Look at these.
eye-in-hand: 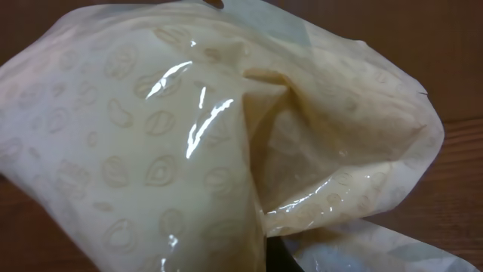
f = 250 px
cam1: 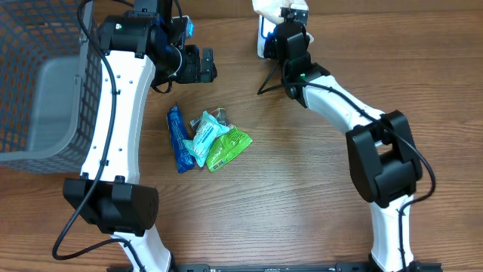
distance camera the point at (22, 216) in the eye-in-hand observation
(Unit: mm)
Around 319 millimeters
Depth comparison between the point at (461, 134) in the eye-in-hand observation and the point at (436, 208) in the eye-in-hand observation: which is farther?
The point at (461, 134) in the eye-in-hand observation
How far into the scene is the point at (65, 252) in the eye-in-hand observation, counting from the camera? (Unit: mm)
Around 271 millimeters
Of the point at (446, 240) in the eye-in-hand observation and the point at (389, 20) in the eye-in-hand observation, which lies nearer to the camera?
The point at (446, 240) in the eye-in-hand observation
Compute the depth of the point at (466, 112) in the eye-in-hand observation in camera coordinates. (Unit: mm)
Around 265 millimeters
